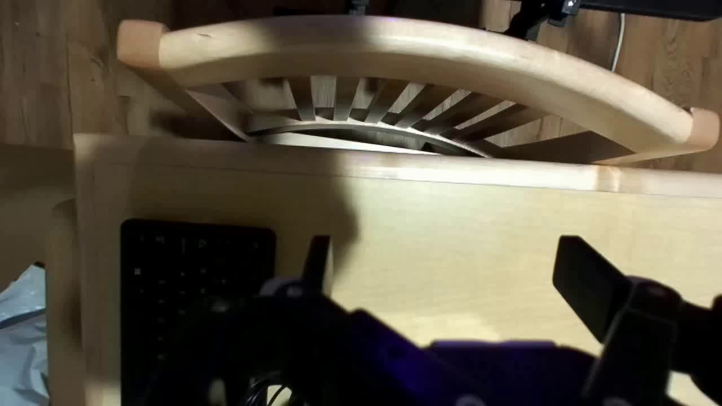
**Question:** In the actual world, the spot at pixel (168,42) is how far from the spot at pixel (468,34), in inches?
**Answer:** 8.1 inches.

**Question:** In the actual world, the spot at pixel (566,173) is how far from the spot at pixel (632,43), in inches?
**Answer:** 44.1 inches.

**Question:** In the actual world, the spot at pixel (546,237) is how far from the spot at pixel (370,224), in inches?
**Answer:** 7.3 inches.

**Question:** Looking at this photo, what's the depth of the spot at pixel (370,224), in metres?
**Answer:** 0.416 metres.

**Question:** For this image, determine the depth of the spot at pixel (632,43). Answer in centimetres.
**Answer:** 125.5 centimetres.

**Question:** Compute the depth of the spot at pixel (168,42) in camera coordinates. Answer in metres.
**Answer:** 0.279 metres.

